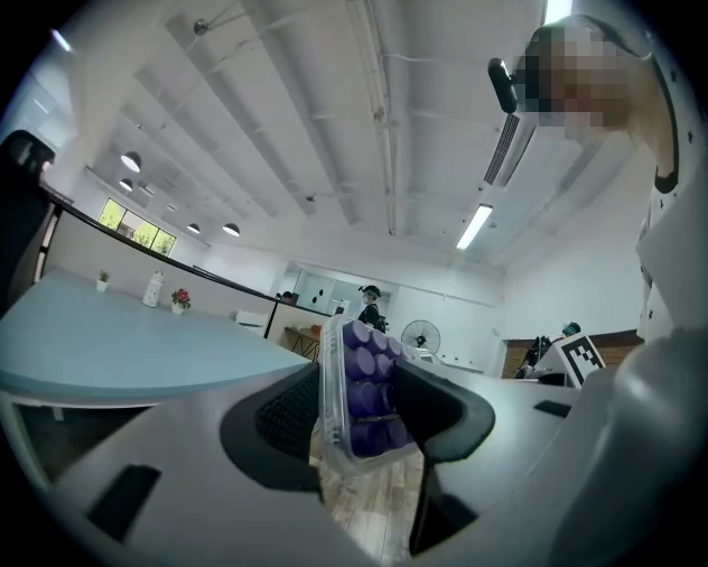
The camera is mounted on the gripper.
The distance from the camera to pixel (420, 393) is 0.2 ft.
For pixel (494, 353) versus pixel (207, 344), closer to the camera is pixel (207, 344).
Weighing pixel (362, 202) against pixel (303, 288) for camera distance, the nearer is pixel (362, 202).
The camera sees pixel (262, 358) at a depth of 2.3 ft.
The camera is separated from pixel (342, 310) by 13.0 ft.
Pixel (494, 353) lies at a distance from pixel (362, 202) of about 14.8 ft.
